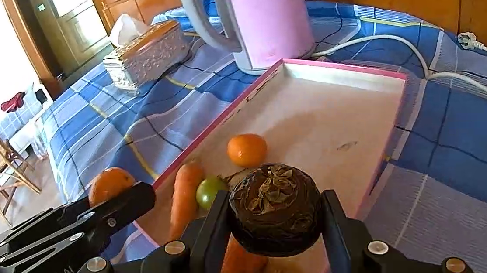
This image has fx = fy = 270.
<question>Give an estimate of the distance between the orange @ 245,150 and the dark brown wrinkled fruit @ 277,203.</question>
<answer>16.2 centimeters.</answer>
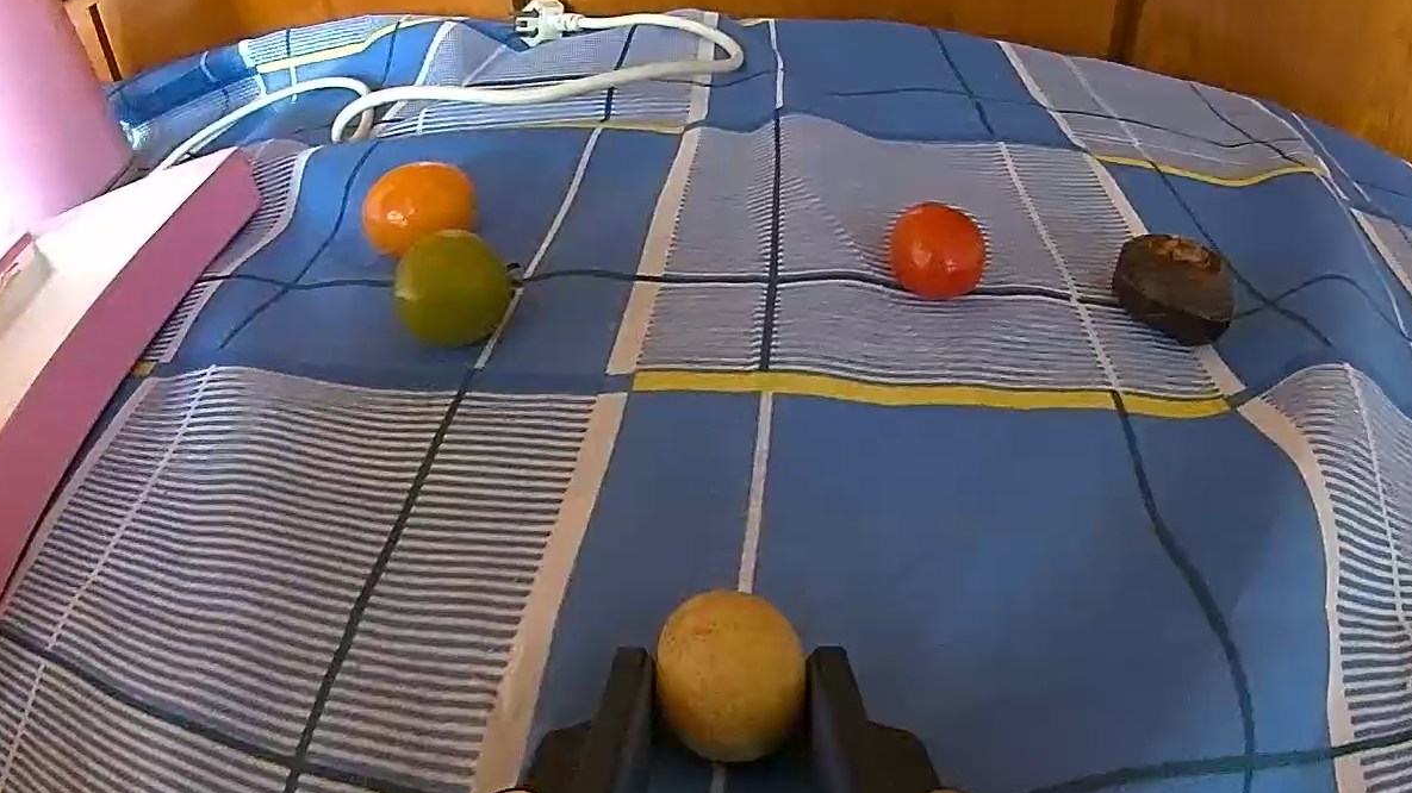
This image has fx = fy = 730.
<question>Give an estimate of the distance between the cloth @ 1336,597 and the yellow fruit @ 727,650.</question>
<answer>13.4 centimeters.</answer>
